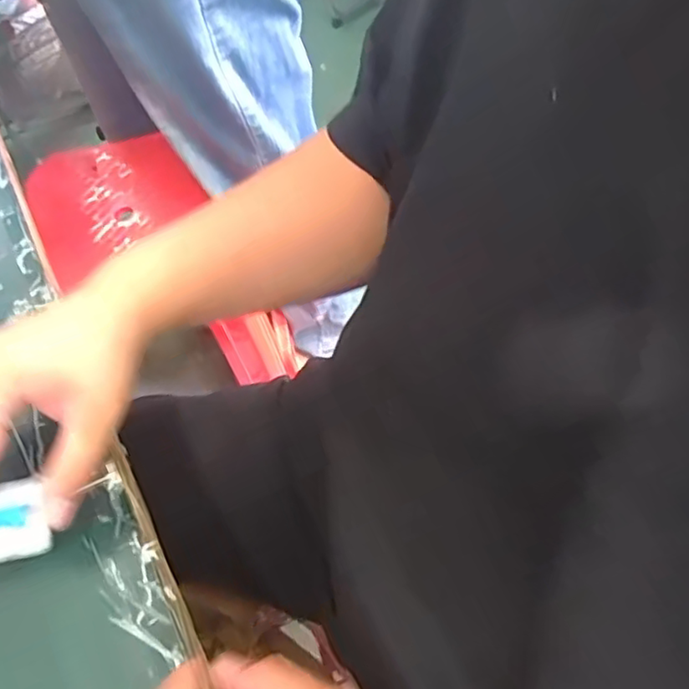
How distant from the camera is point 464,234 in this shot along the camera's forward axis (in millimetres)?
267

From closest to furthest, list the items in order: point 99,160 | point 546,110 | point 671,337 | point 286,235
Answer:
point 671,337
point 546,110
point 286,235
point 99,160

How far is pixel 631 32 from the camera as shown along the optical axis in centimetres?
21.1

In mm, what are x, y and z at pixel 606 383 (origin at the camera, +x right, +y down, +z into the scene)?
(91, 15, 227)

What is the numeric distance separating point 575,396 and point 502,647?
0.426ft

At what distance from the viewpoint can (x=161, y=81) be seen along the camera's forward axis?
2.210ft

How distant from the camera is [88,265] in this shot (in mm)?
854

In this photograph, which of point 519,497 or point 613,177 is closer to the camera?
point 613,177

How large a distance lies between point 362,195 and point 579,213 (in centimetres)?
21.7

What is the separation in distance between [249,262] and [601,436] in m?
0.252

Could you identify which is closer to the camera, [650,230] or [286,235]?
[650,230]

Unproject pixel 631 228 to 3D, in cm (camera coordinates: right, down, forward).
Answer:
(9.4, -3.7, 21.5)

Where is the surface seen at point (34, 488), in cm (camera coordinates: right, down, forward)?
(-18.0, 8.5, 34.6)

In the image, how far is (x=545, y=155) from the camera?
23.7 cm

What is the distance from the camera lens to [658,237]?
8.22 inches

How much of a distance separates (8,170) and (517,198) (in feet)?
1.510

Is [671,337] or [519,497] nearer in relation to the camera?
[671,337]

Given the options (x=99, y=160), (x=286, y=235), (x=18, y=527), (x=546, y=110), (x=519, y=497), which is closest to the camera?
(x=546, y=110)

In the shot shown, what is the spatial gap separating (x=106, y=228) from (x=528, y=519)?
78.0 cm

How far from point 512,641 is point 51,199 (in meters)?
0.831

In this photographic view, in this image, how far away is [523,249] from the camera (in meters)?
0.248

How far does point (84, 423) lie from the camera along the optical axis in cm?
33.7

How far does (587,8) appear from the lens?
22.1 centimetres
